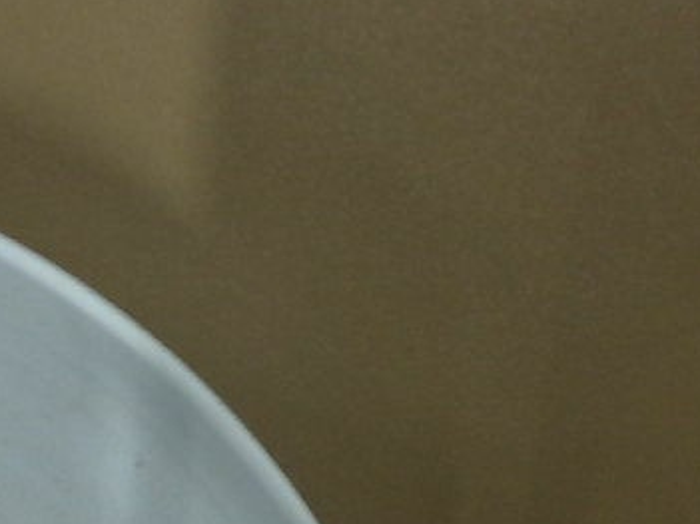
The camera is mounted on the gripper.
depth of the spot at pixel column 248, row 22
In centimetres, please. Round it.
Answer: 15 centimetres
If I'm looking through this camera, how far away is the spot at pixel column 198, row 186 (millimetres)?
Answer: 151 millimetres
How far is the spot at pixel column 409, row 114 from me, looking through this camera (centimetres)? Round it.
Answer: 15 centimetres
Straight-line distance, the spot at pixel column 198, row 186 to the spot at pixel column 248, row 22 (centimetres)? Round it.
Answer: 3 centimetres
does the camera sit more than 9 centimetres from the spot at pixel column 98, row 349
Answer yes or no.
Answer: yes
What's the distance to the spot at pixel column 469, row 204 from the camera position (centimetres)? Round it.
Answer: 15 centimetres
